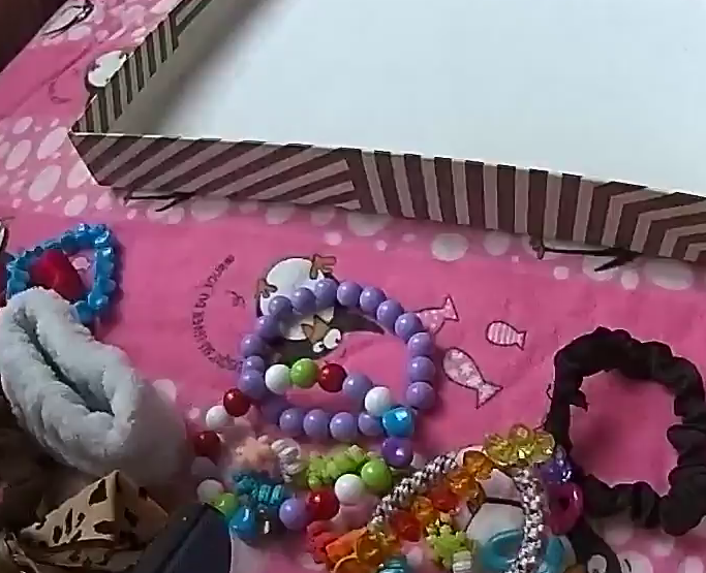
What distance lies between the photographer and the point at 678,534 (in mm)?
151

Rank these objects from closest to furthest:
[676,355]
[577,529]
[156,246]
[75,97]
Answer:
[577,529] → [676,355] → [156,246] → [75,97]

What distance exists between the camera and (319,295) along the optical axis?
0.759 feet

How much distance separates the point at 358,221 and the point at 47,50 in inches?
11.97

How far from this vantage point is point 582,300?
0.214 metres

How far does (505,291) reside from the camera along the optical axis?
22.2cm

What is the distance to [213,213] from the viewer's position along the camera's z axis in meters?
0.273

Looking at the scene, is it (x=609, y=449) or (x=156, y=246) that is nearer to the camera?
(x=609, y=449)

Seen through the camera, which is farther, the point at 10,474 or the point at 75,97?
the point at 75,97

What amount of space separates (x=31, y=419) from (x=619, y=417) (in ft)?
0.630

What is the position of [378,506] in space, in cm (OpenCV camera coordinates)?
(0.6, 6.4, 18.0)

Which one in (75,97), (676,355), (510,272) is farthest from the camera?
(75,97)

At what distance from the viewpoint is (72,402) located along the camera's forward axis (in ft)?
0.595

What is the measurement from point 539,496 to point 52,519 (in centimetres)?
14.7

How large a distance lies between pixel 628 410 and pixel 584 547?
0.048m

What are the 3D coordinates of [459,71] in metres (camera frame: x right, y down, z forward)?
(0.049, -0.106, 0.299)

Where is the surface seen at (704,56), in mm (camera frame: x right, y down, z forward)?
(177, -126, 282)

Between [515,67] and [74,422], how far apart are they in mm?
248

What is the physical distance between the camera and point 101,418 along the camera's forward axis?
178 millimetres

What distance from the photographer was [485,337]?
0.213m

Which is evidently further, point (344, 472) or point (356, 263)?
point (356, 263)

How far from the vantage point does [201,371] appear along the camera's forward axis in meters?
0.229

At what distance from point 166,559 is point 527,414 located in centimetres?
13.5
